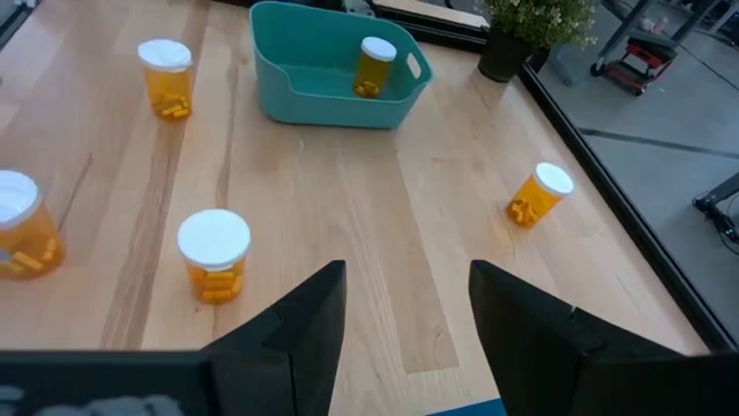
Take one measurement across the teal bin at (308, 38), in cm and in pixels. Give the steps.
Real size ≈ 20.2 cm
Opposite edges: (255, 60), (431, 71)
Size in the image = √((431 - 255)² + (71 - 60)²) = 176 px
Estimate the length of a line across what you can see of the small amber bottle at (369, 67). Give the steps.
Real size ≈ 3.9 cm
Opposite edges: (358, 65), (388, 71)
Size in the image = √((388 - 358)² + (71 - 65)²) = 31 px
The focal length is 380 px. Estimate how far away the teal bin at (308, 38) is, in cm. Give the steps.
Depth = focal length · real size / size in the image = 380 · 20.2 / 176 = 43.6 cm
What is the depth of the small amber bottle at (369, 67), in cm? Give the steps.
Depth = focal length · real size / size in the image = 380 · 3.9 / 31 = 47.8 cm
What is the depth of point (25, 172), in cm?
30.6
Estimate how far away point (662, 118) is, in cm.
290.6
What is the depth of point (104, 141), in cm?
34.7
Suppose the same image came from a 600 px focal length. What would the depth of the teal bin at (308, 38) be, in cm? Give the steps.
Depth = focal length · real size / size in the image = 600 · 20.2 / 176 = 68.9 cm
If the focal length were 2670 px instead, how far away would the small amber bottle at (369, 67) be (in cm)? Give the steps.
Depth = focal length · real size / size in the image = 2670 · 3.9 / 31 = 335.9 cm
